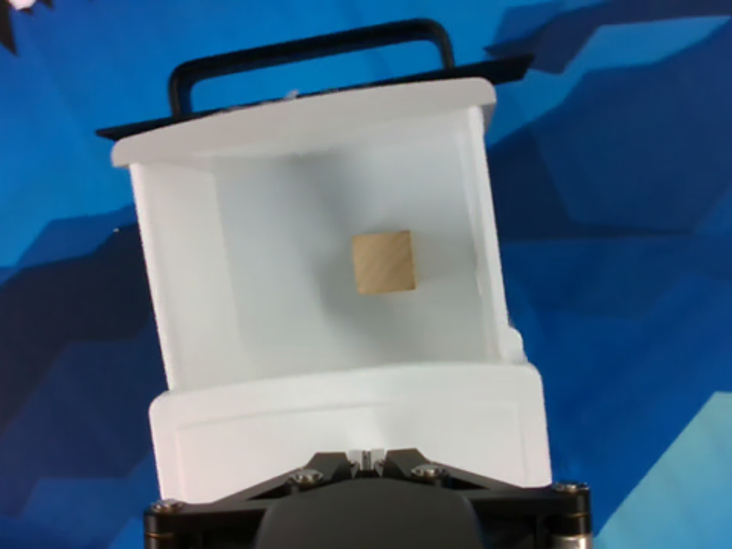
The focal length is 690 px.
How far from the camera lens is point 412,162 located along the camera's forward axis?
1.211ft

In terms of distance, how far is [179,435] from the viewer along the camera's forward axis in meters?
0.302

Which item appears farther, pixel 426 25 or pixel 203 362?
pixel 203 362

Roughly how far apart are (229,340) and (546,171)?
239mm

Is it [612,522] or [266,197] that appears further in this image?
[612,522]

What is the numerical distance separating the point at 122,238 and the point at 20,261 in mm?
81

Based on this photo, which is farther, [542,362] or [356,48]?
[542,362]

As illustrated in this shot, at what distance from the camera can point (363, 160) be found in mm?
372

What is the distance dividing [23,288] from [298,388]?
317 millimetres

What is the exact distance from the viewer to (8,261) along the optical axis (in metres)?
0.513

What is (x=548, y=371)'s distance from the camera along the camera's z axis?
48.5 cm

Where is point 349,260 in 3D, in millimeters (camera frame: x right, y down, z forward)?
(-9, -8, 381)

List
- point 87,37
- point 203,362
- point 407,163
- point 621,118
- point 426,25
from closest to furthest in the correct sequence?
1. point 426,25
2. point 203,362
3. point 407,163
4. point 621,118
5. point 87,37

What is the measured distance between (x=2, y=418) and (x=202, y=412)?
314 millimetres

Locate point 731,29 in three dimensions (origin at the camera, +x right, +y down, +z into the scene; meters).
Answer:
(0.234, -0.157, 0.442)

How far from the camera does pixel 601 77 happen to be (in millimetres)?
454

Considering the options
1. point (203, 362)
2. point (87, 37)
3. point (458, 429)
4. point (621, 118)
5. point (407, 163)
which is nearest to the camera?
point (458, 429)

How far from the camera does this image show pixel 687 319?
47.0cm

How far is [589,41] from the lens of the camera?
1.482ft

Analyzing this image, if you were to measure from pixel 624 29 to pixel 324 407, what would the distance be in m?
0.324

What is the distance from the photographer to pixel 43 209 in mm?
505

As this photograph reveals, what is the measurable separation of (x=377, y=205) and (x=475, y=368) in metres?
0.123

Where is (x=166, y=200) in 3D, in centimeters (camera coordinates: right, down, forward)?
(-9.3, -3.4, 32.3)
